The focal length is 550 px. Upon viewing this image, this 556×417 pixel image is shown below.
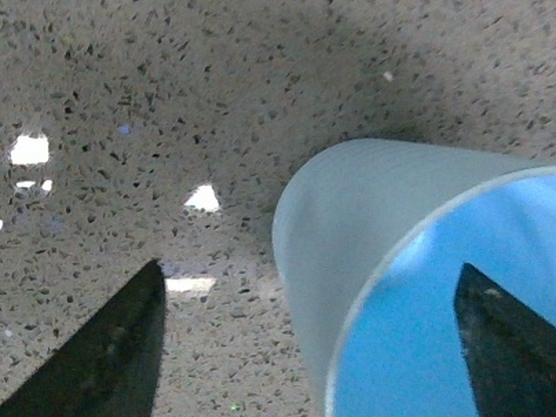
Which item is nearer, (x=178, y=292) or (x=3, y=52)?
(x=3, y=52)

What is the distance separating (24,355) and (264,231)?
8.3cm

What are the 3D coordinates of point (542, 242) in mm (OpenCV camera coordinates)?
(66, 8, 140)

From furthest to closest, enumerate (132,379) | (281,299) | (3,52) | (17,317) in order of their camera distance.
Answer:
(281,299), (17,317), (3,52), (132,379)

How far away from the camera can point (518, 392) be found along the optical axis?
0.085m

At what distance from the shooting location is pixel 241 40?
156mm

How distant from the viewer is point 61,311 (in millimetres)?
164

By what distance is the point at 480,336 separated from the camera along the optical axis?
9.8 cm

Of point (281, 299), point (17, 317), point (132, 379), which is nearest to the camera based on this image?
point (132, 379)

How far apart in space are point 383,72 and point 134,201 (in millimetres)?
85

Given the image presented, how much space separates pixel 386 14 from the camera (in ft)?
0.540

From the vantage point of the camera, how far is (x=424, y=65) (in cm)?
17.2

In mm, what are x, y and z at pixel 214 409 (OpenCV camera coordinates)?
(-22, 67, 187)

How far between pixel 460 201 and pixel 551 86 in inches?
4.73

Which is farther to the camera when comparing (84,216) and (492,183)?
(84,216)

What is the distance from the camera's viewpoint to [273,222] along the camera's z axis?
17.2cm

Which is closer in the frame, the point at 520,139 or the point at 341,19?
the point at 341,19

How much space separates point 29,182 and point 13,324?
44 millimetres

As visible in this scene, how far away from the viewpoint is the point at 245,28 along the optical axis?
0.509 feet

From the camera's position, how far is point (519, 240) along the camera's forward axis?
5.89 inches

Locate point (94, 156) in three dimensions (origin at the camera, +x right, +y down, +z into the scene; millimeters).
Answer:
(-52, -15, 154)

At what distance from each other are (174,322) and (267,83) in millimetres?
80
